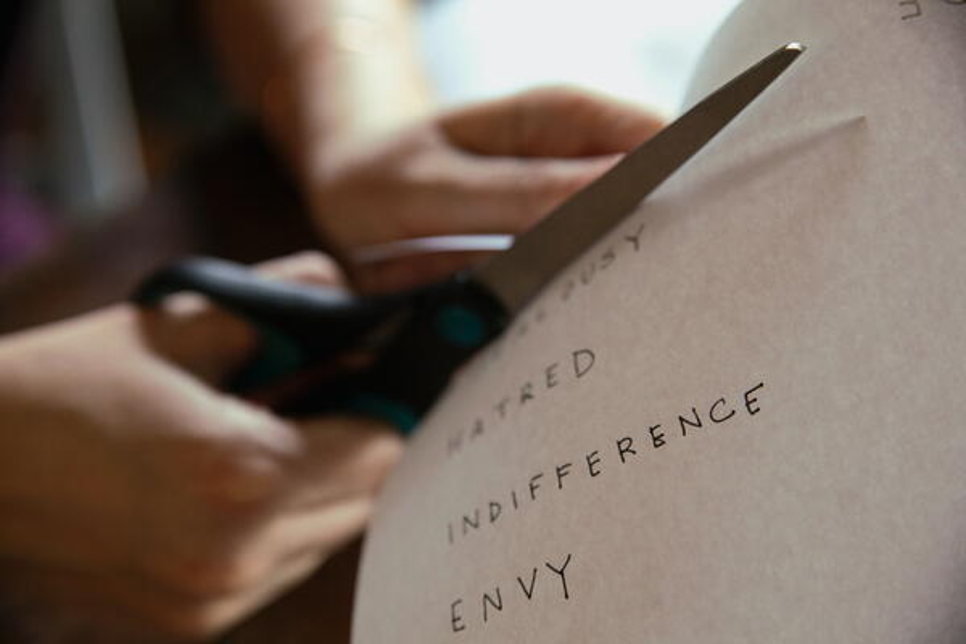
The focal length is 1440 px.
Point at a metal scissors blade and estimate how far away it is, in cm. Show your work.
Position in the image: (622, 187)
Edge pixels: (493, 293), (802, 45)
Size in pixels = √((802 - 493)² + (293 - 45)²) = 396 px
Actual size ≈ 8.8 cm
Distance = focal length × actual size / size in pixels = 1440 × 8.8 / 396 = 32.0 cm
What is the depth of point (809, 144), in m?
0.287
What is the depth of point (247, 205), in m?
0.516
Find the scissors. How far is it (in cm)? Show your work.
Position in the image: (456, 300)
Edge pixels: (234, 387), (804, 49)
Size in pixels = √((804 - 234)² + (387 - 49)²) = 663 px
Actual size ≈ 17.4 cm
Distance = focal length × actual size / size in pixels = 1440 × 17.4 / 663 = 37.8 cm
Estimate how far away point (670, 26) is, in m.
0.483
